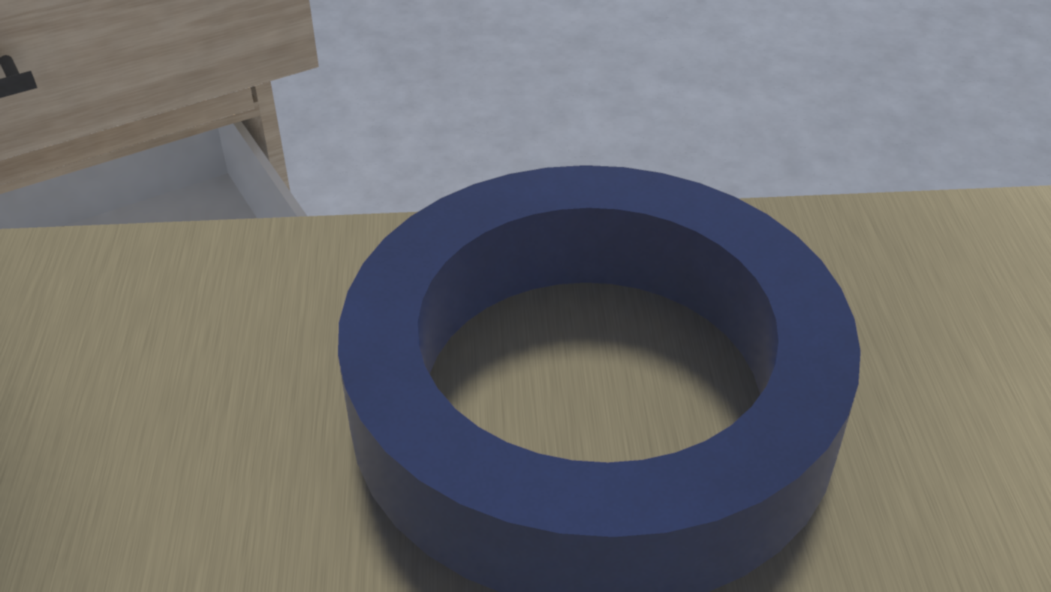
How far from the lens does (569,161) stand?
1781 mm

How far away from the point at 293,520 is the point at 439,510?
38 mm

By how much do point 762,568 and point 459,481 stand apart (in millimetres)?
64

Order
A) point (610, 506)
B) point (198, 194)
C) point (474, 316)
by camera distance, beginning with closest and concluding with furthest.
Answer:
point (610, 506) → point (474, 316) → point (198, 194)

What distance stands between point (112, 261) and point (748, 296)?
6.30 inches

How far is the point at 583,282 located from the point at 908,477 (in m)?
0.09

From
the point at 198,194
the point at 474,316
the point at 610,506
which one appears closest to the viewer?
the point at 610,506

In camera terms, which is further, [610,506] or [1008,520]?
[1008,520]

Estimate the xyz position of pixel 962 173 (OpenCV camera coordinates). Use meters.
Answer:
(0.671, -0.188, 1.759)

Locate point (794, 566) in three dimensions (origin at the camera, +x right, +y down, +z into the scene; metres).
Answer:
(0.053, 0.054, 0.227)

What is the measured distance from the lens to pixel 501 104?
1.90 meters

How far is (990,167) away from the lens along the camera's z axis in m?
1.77

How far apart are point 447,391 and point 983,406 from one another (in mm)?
121

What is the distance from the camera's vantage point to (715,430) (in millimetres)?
252

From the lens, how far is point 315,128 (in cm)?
184.8

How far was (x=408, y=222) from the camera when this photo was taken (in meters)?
0.27

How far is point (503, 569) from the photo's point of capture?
0.22 m

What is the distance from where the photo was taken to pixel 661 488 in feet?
0.69

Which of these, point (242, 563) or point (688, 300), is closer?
point (242, 563)

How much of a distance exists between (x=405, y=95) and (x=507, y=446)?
1748 millimetres

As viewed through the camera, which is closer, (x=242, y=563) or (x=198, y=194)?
(x=242, y=563)

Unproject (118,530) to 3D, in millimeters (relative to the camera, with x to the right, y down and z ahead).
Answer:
(-83, 48, 233)

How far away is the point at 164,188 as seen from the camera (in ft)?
3.94
